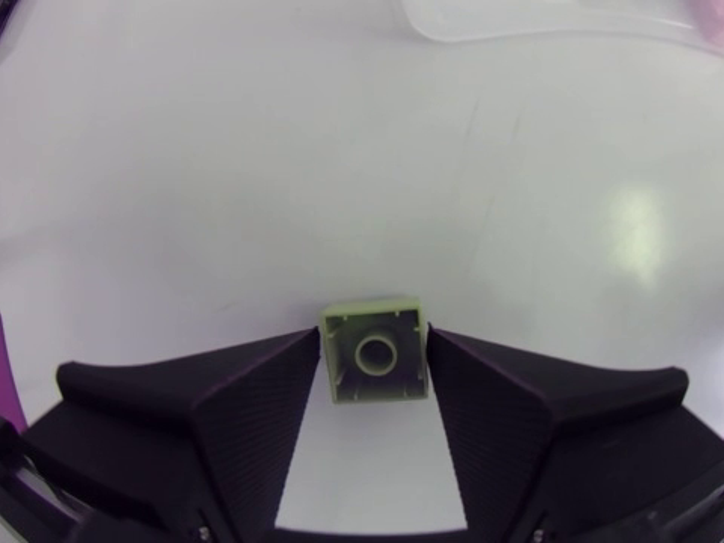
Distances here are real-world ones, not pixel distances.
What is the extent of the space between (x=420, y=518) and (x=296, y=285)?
123 mm

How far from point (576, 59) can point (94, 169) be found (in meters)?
0.252

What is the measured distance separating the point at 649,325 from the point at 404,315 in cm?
11.3

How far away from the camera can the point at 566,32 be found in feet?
0.341

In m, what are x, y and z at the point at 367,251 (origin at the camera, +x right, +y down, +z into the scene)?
(0.002, -0.007, 0.124)

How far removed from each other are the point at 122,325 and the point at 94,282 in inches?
1.27

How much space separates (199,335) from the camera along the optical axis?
138 mm

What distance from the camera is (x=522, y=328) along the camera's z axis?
11.8 cm

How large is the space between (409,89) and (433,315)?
0.284ft

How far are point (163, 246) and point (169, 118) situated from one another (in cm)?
6.2

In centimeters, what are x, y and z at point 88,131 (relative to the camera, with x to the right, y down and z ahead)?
(-16.7, -8.0, 14.4)

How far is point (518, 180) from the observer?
114mm

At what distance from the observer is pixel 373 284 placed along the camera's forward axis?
12.5 cm

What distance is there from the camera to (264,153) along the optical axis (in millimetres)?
127

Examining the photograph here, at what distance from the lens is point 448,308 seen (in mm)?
121

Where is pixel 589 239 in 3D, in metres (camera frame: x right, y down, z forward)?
(0.088, -0.011, 0.111)

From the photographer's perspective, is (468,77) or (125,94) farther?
(125,94)

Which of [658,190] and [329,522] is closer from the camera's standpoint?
[658,190]

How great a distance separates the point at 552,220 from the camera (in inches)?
4.45

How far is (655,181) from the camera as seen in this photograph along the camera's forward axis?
0.104m

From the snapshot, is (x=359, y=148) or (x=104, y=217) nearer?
(x=359, y=148)
